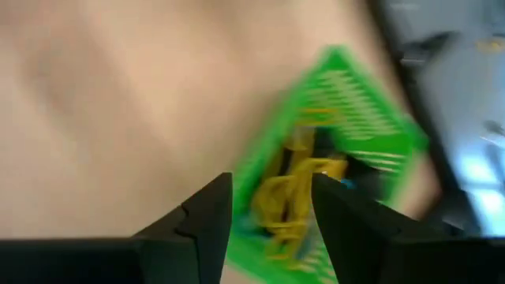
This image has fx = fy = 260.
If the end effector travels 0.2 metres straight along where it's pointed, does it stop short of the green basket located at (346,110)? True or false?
false
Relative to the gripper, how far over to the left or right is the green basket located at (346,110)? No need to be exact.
7 centimetres to the right
